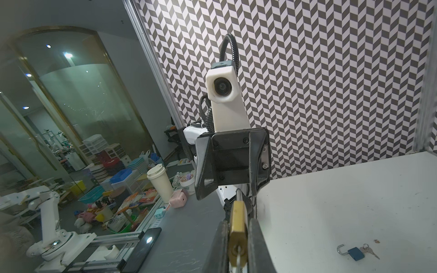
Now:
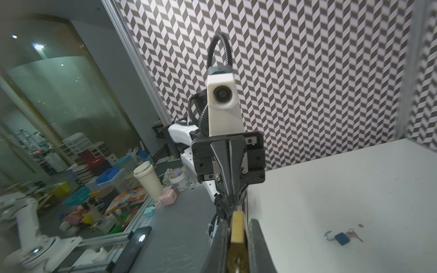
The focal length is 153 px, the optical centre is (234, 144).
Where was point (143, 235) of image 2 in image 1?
[152, 236]
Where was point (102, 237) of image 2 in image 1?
[115, 235]
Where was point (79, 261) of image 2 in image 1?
[93, 257]
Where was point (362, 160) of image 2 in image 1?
[378, 172]
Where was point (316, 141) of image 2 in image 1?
[328, 150]
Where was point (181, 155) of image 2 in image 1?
[194, 157]
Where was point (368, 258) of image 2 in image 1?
out of view
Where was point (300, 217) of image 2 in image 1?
[311, 228]
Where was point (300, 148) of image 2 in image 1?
[311, 158]
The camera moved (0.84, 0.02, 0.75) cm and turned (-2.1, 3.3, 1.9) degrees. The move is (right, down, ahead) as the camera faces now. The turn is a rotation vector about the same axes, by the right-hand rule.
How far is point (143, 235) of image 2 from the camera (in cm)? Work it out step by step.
Same point in image 1: (152, 236)
Lens distortion: small, but non-square pixels can throw off triangulation
Estimated depth ≈ 60.6 cm
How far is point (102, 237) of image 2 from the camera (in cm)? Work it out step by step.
Same point in image 1: (115, 235)
Lens distortion: small, but non-square pixels can throw off triangulation
Estimated depth ≈ 66.2 cm
